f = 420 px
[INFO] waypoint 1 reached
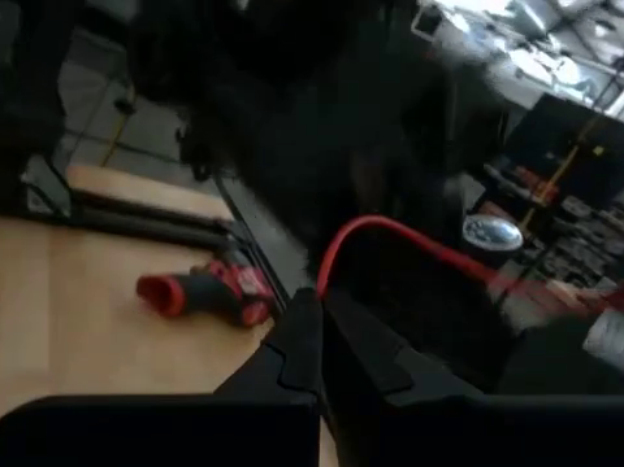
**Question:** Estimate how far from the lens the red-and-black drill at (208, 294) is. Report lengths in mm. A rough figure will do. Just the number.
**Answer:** 524

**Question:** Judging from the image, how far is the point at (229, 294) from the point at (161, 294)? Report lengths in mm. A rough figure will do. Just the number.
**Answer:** 86

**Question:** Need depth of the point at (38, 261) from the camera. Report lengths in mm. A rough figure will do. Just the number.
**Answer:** 461

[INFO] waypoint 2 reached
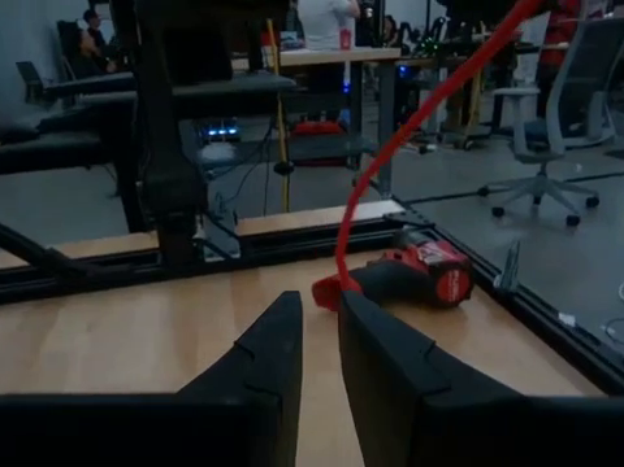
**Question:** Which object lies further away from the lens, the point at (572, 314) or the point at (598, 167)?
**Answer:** point at (598, 167)

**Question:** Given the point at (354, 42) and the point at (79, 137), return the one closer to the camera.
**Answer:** point at (79, 137)

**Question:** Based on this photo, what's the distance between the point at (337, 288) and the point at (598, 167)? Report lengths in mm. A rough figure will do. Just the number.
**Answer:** 3715

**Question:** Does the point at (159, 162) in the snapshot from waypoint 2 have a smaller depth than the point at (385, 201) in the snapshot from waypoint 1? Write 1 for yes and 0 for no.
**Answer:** 0

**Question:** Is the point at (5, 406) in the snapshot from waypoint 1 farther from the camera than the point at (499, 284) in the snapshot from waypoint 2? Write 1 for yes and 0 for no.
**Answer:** 0

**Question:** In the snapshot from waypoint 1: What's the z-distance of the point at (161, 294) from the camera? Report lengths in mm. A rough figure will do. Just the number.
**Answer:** 496

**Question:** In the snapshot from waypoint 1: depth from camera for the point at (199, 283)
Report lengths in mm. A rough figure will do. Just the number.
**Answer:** 520

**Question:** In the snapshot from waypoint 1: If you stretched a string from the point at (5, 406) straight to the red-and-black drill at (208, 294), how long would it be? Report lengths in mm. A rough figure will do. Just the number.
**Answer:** 242

